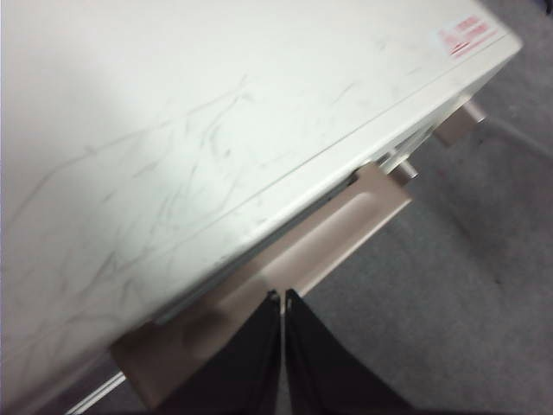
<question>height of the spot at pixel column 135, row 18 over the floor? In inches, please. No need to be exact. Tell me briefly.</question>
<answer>Its height is 8 inches.</answer>
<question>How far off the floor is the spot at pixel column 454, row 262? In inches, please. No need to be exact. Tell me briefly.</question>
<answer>It's 0 inches up.</answer>
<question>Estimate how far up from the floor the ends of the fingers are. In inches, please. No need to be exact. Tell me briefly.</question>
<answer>The tips are 8 inches up.</answer>
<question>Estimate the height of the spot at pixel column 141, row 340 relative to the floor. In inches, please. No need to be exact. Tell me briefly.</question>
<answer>It's 8 inches up.</answer>
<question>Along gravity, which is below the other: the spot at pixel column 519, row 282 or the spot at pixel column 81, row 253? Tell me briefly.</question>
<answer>The spot at pixel column 519, row 282 is lower.</answer>
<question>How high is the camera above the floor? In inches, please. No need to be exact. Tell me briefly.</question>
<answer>The camera is at 13 inches.</answer>
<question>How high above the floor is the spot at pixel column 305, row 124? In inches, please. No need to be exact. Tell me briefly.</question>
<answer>Its height is 8 inches.</answer>
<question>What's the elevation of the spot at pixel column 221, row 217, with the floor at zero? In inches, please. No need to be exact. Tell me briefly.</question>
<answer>It's 8 inches up.</answer>
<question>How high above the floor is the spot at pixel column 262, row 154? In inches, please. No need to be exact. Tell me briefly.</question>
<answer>Its height is 8 inches.</answer>
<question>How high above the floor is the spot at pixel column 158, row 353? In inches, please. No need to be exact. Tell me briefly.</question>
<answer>It's 8 inches up.</answer>
